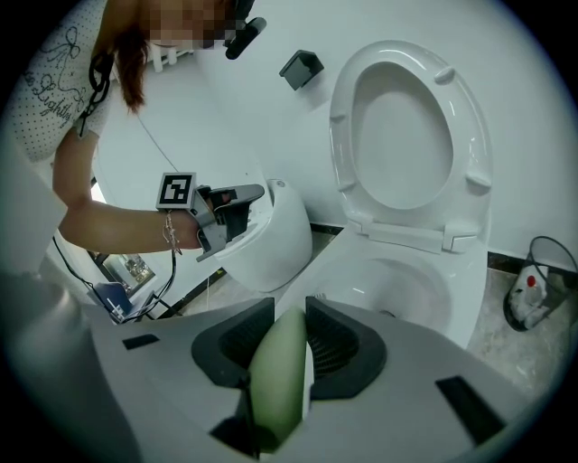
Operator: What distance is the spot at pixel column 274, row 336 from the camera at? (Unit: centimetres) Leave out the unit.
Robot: 8.3
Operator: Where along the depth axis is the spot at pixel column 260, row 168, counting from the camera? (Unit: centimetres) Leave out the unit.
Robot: 67.9
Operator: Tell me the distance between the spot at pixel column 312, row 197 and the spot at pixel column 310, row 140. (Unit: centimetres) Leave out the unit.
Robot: 42.6
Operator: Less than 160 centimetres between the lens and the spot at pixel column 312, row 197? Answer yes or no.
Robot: Yes.
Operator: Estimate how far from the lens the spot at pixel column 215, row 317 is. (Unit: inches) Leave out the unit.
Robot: 2.5
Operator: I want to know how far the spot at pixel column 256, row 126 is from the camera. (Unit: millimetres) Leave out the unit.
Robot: 988
